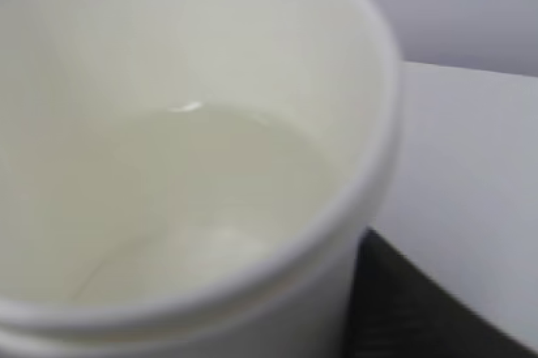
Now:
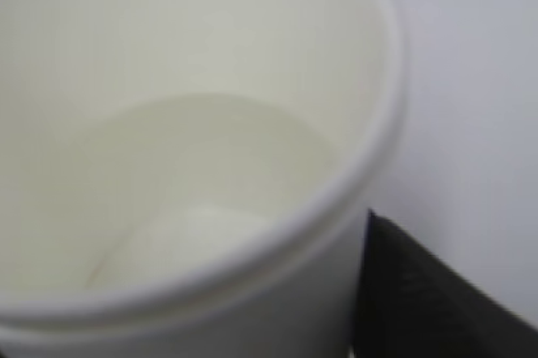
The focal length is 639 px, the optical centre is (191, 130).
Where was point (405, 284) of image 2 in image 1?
on the gripper
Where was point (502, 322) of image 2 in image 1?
on the gripper
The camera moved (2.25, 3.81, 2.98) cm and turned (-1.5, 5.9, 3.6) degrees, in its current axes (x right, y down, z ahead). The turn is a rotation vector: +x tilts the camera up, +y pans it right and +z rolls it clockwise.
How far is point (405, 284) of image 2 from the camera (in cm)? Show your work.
Match in image 1: it moves with the camera, so can't triangulate
Estimated depth ≈ 9.7 cm
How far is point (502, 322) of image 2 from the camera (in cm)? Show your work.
Match in image 1: it moves with the camera, so can't triangulate
Estimated depth ≈ 8.2 cm
